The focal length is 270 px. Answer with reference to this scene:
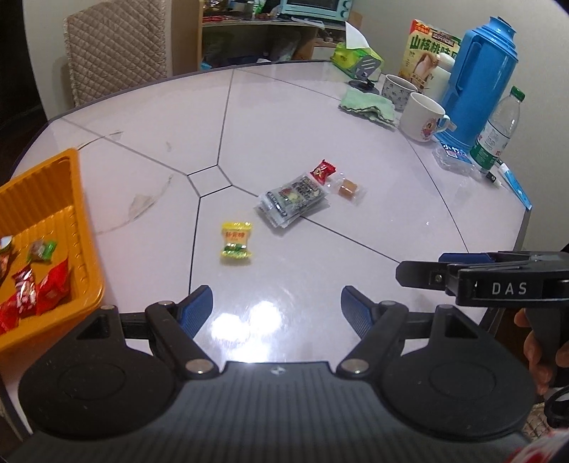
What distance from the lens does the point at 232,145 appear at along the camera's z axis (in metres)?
0.38

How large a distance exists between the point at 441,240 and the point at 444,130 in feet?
0.99

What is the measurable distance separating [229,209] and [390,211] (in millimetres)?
218

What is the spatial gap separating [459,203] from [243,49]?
1408 mm

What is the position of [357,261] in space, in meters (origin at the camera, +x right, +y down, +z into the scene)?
(0.091, 0.041, 0.290)

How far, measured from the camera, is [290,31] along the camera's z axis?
3.637ft

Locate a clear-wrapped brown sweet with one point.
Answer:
(347, 188)

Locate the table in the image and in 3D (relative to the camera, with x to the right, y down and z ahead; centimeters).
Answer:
(285, 118), at (1.4, -19.4, 45.4)

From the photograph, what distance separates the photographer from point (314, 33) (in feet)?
3.41

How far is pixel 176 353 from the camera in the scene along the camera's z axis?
64mm

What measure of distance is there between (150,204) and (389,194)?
329 millimetres

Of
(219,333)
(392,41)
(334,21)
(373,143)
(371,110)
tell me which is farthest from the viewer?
(334,21)

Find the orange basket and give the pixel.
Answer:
(76, 228)

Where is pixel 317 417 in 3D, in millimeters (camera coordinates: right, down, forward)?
(8, 39, 43)

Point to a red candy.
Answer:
(323, 171)

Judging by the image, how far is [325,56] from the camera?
119.4cm

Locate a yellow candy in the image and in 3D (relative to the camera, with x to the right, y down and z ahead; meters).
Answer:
(235, 242), at (-0.042, 0.018, 0.265)

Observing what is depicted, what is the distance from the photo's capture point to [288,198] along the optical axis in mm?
299

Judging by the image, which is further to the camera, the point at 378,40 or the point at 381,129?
the point at 378,40

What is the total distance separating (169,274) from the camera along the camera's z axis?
0.25 m

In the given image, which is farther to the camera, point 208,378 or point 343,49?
point 343,49

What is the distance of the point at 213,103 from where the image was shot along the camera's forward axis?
18.05 inches

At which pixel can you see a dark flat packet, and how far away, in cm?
[297,197], 30.2 cm
